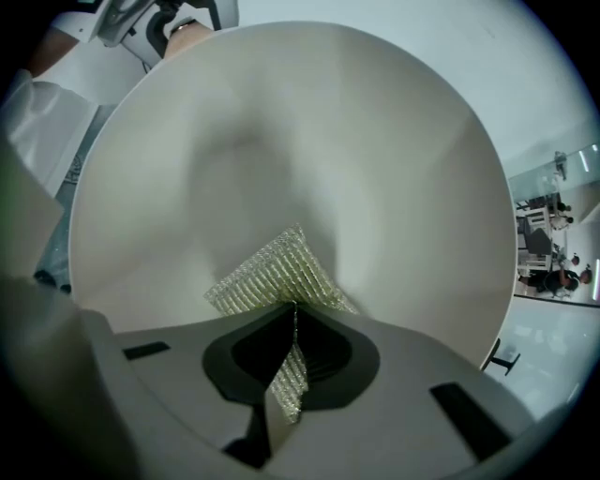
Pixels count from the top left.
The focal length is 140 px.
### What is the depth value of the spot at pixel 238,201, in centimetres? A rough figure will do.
14cm

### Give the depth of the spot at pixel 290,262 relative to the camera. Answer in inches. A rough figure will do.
5in

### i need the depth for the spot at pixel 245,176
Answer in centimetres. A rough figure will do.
14cm

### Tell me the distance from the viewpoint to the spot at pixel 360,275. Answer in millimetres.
149mm

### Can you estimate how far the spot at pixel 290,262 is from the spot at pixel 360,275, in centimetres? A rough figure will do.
8cm

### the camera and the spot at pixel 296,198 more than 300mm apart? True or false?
False

